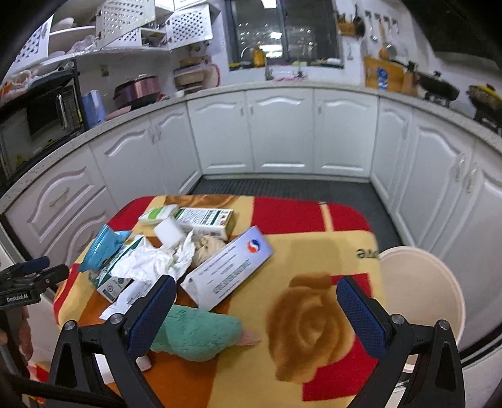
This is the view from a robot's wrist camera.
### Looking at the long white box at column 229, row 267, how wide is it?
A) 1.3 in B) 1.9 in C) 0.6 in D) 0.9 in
B)

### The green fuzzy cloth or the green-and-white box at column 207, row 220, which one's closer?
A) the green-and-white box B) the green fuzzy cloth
B)

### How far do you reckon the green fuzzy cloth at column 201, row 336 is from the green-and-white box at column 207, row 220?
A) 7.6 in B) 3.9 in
A)

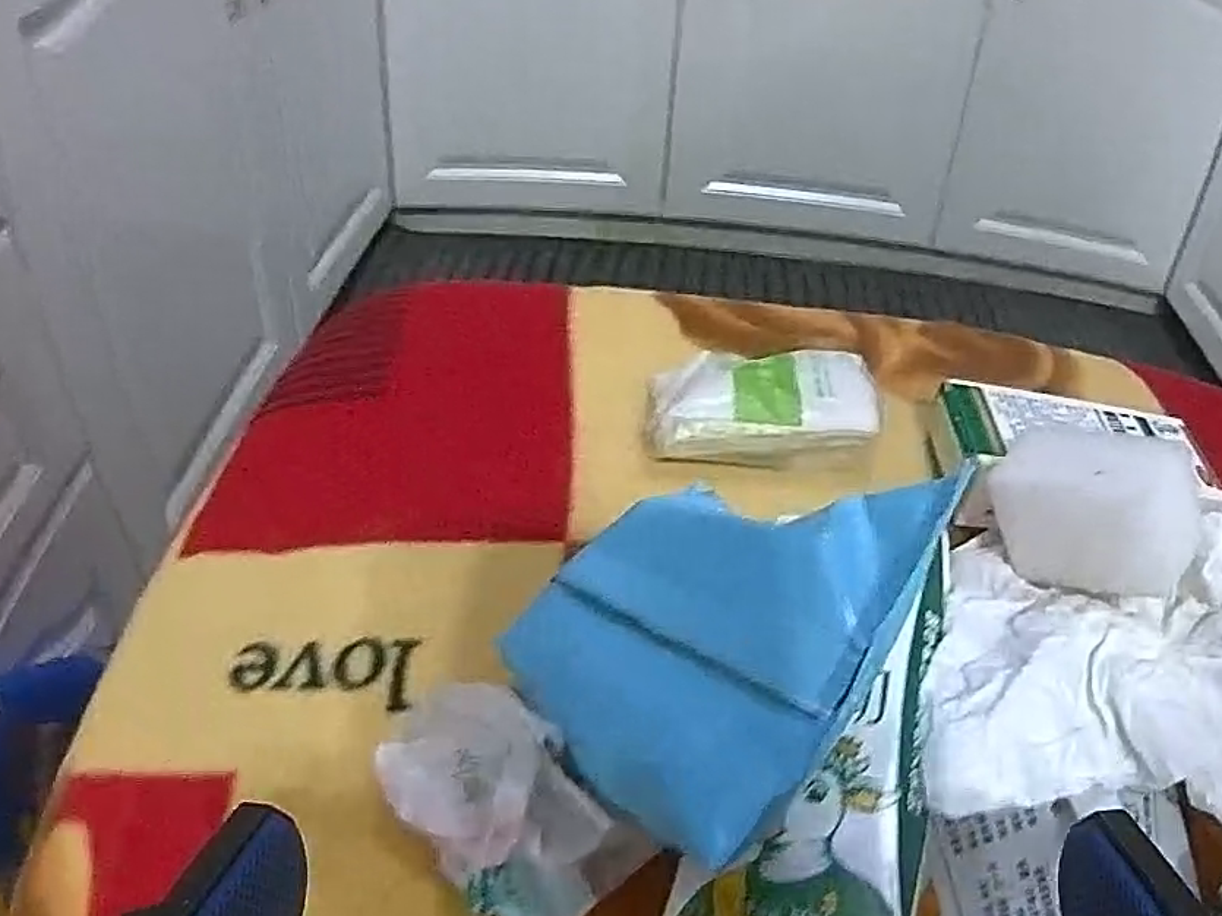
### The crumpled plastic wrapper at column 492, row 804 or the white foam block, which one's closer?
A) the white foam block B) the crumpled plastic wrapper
B)

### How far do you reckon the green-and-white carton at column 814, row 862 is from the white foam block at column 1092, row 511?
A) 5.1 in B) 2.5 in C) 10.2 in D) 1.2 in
A)

